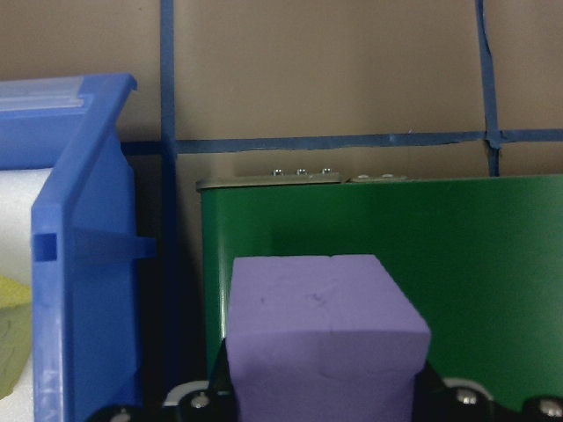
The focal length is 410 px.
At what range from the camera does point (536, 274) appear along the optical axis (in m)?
0.230

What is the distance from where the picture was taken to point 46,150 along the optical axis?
0.252 m

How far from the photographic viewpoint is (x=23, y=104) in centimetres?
22.7

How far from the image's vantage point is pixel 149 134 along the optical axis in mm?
295

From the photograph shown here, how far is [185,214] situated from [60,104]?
10.4 centimetres

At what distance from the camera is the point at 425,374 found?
0.121m

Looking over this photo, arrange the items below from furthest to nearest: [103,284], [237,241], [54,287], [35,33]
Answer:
[35,33] → [237,241] → [103,284] → [54,287]

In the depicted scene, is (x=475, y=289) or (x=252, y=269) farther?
(x=475, y=289)

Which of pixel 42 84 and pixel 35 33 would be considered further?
pixel 35 33

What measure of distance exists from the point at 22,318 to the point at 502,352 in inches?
10.82

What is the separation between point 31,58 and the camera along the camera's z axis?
29.5cm

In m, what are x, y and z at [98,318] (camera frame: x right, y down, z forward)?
(-0.089, 0.052, 0.195)

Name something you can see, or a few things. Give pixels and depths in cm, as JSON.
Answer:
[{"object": "purple block", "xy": [325, 334], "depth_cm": 12.5}]

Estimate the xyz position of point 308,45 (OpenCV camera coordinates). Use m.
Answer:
(0.018, -0.125, 0.305)

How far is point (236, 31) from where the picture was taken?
304 millimetres

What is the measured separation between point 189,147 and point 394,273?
16.9 cm

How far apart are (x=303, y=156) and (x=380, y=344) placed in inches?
7.56

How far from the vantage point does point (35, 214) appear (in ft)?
0.502
